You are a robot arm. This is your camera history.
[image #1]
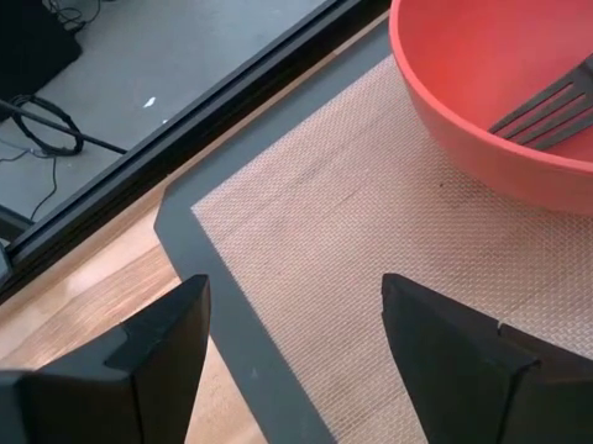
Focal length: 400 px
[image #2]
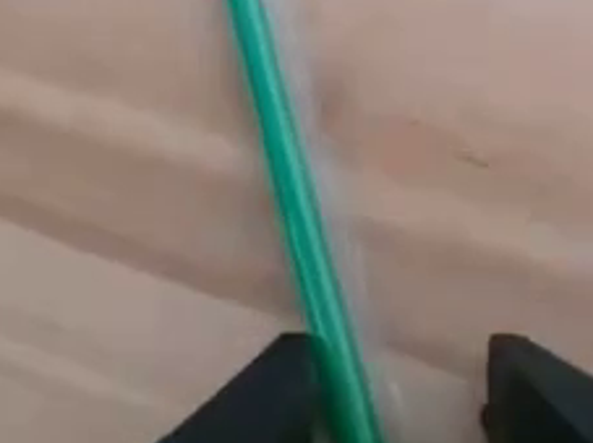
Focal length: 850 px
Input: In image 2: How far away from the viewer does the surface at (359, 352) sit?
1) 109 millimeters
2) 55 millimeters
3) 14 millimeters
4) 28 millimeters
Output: 1
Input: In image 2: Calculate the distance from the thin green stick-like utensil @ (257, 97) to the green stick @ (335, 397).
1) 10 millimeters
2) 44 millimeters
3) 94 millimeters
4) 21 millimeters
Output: 2
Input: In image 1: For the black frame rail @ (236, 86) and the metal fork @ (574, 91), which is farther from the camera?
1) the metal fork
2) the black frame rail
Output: 2
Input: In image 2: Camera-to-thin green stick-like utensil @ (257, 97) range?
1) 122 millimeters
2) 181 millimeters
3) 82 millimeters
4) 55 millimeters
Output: 1
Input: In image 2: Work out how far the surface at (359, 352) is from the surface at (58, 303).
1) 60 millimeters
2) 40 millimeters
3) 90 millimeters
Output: 2
